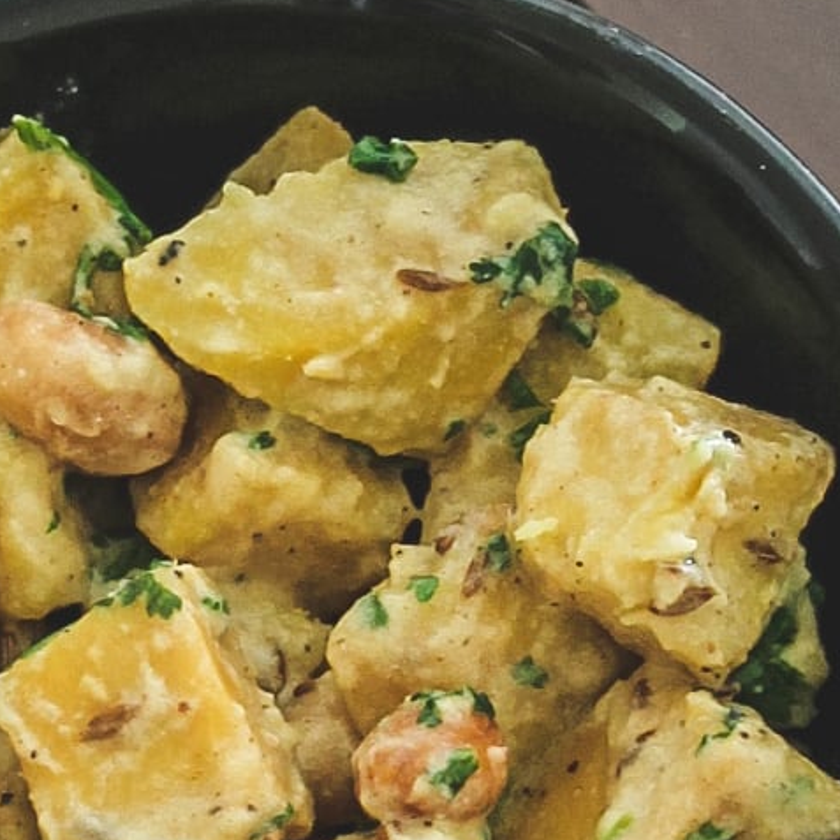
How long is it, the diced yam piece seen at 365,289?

Approx. 1.2 inches

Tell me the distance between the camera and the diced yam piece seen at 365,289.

Approx. 13.4 inches

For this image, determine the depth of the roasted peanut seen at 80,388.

Approx. 13.3 inches

